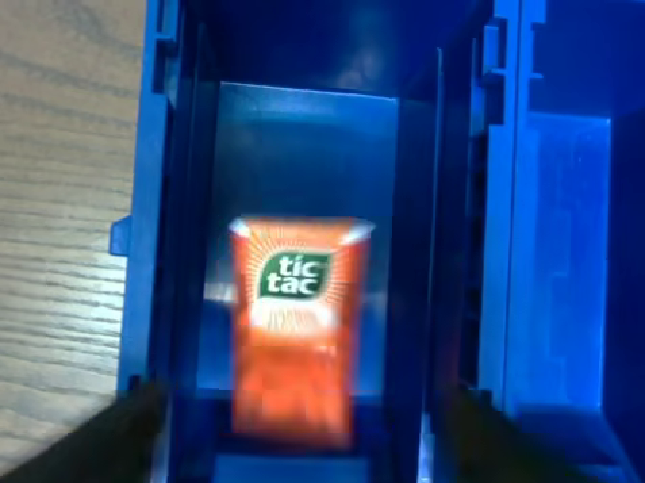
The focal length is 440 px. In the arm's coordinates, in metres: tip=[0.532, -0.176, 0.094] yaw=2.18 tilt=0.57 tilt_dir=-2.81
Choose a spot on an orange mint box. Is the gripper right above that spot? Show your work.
Orange mint box: pixel (295, 333)
Spot straight below the gripper: (279, 362)
Offset right in the picture ≈ 0.005 m
Offset up in the picture ≈ 0.010 m
Picture right, in the arm's axes = (cos(yaw), sin(yaw)) = (cos(2.18), sin(2.18)) = (-0.572, 0.820)
Picture up, in the arm's axes = (-sin(yaw), cos(yaw)) = (-0.820, -0.572)
Move = offset right × picture right + offset up × picture up = 0.005 × (-0.572, 0.820) + 0.010 × (-0.820, -0.572) = (-0.011, -0.002) m
Target = tip + move = (0.532, -0.176) + (-0.011, -0.002) = (0.521, -0.178) m
Distance to move = √((-0.011)² + (-0.002)²) = 0.011 m
Lined up (within 0.02 m)? 0.011 < 0.02, so yes
